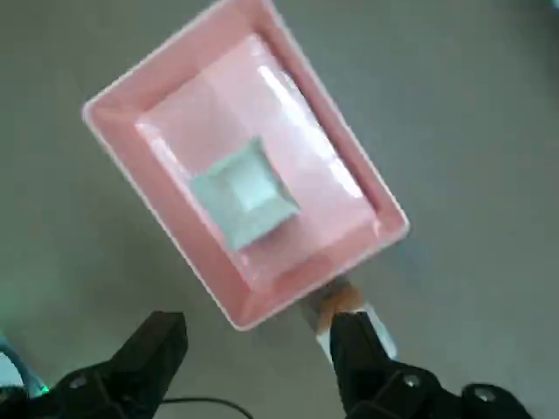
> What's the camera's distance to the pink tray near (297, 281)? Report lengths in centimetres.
43 centimetres
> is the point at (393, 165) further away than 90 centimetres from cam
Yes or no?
no
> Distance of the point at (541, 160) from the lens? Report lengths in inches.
18 inches
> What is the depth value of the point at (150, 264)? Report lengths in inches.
20 inches
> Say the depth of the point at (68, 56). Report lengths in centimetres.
47 centimetres
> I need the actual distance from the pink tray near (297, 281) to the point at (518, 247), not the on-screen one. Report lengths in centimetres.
32 centimetres
